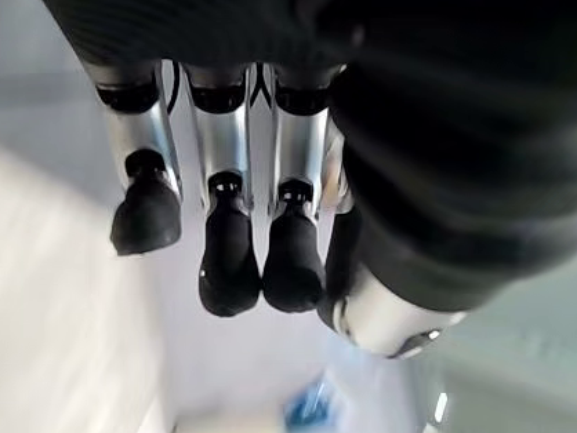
Does the surface at (x=209, y=59) fall at a range of less than 8 in from the camera? Format: JSON Answer: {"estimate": true}
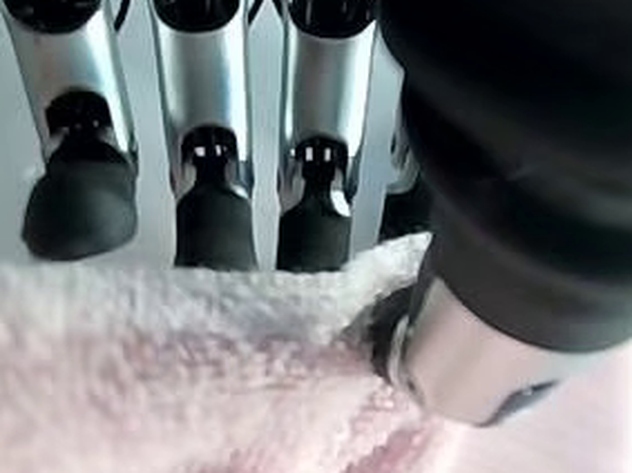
Does the surface at (x=494, y=340) fall at a range of less than 8 in from the camera? Format: JSON Answer: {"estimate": true}
